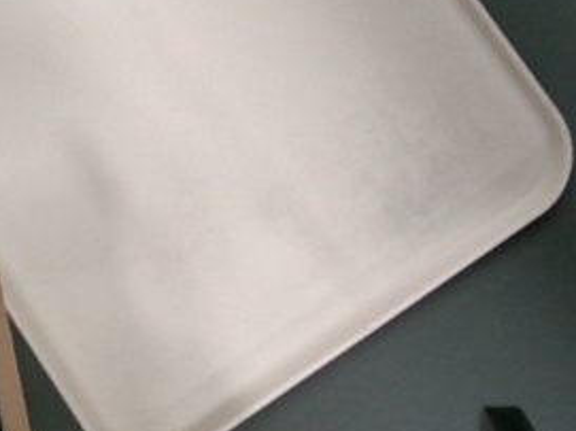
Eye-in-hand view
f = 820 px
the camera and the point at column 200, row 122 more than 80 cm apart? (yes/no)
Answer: No
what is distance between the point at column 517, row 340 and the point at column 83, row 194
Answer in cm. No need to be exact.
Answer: 22 cm
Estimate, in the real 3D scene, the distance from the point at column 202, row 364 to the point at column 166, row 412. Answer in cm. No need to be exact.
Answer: 3 cm
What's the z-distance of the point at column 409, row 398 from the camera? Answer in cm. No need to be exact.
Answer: 40 cm
